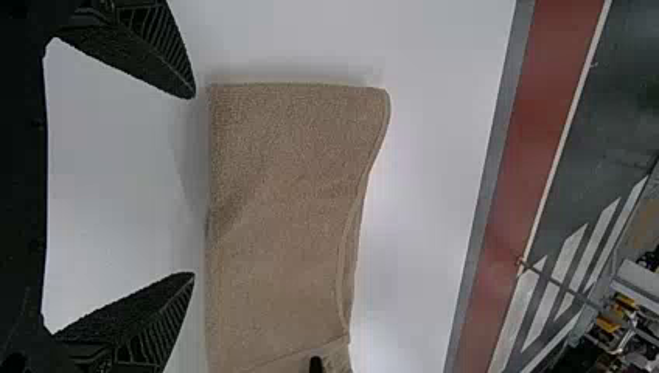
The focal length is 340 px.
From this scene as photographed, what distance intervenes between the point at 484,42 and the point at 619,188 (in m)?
5.377

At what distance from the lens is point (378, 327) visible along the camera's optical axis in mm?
563

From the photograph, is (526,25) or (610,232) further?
(610,232)

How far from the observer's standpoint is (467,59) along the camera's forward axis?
414mm

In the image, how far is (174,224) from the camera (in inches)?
11.38

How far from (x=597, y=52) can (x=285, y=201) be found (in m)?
3.106

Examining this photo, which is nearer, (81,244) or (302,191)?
(81,244)

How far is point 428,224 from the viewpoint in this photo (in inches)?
20.46

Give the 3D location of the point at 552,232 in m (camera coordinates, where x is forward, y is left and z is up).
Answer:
(3.525, -2.353, -0.500)

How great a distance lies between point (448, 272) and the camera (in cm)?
62.8

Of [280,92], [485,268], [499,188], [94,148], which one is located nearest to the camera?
[94,148]

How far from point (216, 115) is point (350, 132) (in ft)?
0.403

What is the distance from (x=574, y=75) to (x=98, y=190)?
3000 millimetres

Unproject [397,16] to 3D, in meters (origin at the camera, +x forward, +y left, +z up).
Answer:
(0.331, -0.067, 0.167)

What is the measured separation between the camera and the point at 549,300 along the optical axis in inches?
183.25

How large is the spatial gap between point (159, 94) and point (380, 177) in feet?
0.848

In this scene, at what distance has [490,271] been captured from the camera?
117.20 inches

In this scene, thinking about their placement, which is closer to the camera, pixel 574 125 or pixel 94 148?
pixel 94 148

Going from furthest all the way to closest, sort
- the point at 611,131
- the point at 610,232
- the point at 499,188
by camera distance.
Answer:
the point at 610,232 → the point at 611,131 → the point at 499,188

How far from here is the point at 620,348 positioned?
7.066 m

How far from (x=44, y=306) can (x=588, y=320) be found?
926.8 centimetres

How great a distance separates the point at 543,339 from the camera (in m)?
5.501

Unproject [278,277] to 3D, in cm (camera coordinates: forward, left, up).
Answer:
(36.8, 5.5, -10.1)
